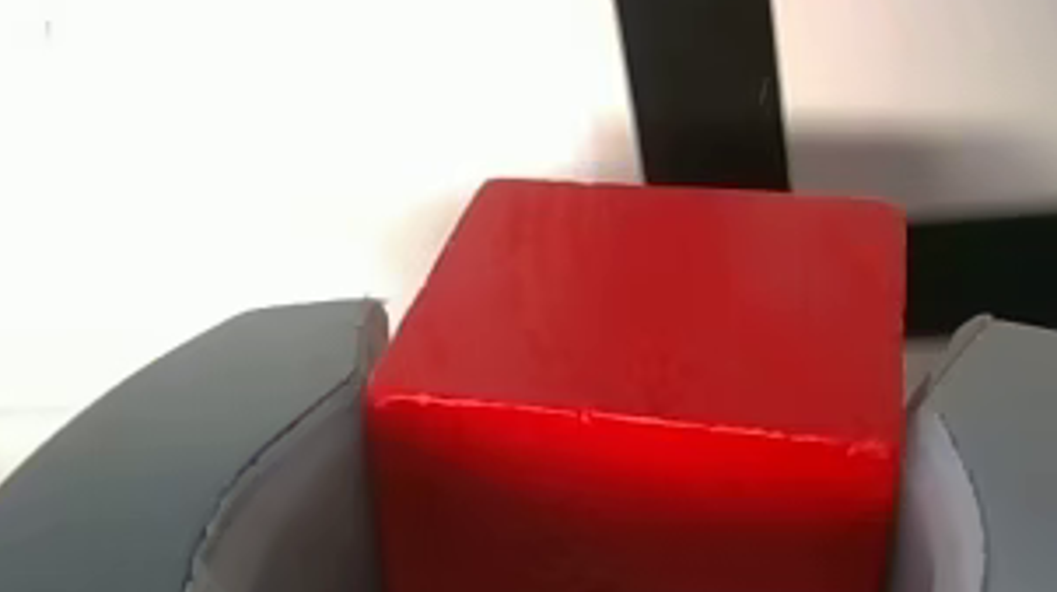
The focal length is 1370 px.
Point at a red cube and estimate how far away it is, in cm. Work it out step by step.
Location: (631, 387)
Opposite edges: (371, 469), (895, 506)
Size in pixels = √((895 - 371)² + (506 - 469)²) = 525 px
Real size ≈ 3.9 cm
Depth = focal length × real size / size in pixels = 1370 × 3.9 / 525 = 10.2 cm
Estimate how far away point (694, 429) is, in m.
0.10
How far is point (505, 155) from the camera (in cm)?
17.9
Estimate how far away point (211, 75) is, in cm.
18.5
